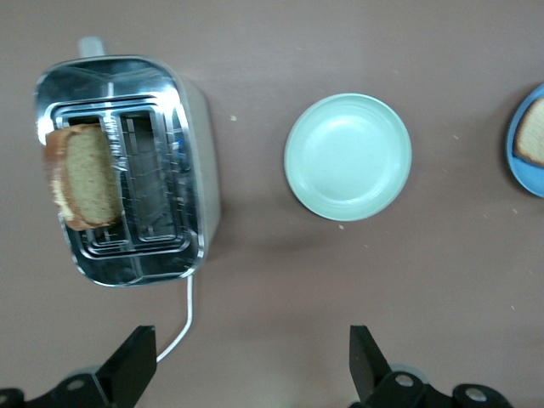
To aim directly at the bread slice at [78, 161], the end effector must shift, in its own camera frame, up.
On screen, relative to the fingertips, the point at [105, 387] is lower.
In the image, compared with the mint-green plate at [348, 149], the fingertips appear lower.
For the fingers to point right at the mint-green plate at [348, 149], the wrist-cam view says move up.
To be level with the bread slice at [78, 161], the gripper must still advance 161mm.
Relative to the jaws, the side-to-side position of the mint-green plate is 129mm right.
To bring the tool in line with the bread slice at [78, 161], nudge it left.
